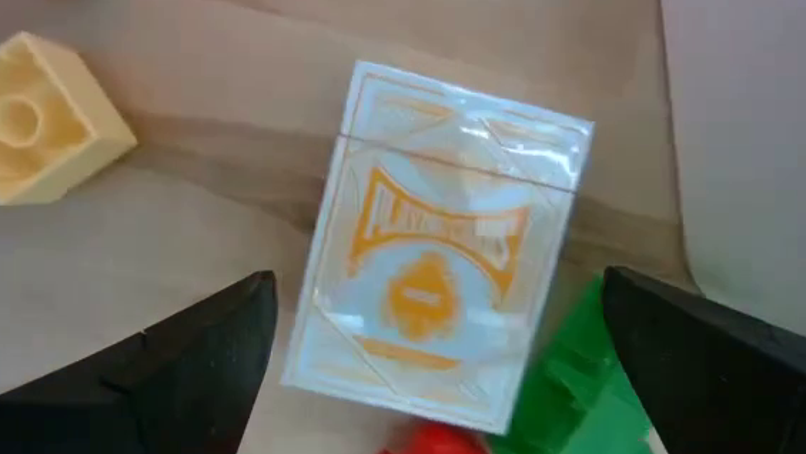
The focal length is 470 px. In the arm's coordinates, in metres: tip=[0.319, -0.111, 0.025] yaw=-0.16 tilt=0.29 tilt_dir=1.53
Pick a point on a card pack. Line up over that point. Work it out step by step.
Card pack: pixel (438, 254)
Where the gripper would land: (448, 279)
Error right in the picture ≈ -0.002 m
Error up in the picture ≈ 0.007 m
Picture right, in the arm's axes = (cos(yaw), sin(yaw)) = (cos(-0.16), sin(-0.16)) = (0.987, -0.159)
Picture up, in the arm's axes = (-sin(yaw), cos(yaw)) = (0.159, 0.987)
Move = error right × picture right + error up × picture up = -0.002 × (0.987, -0.159) + 0.007 × (0.159, 0.987) = (-0.001, 0.007) m
Goal = tip + move = (0.319, -0.111) + (-0.001, 0.007) = (0.318, -0.104) m
Length of the move = √((-0.001)² + 0.007²) = 0.007 m
Already lined up (within 0.02 m)? 0.007 < 0.02, so yes
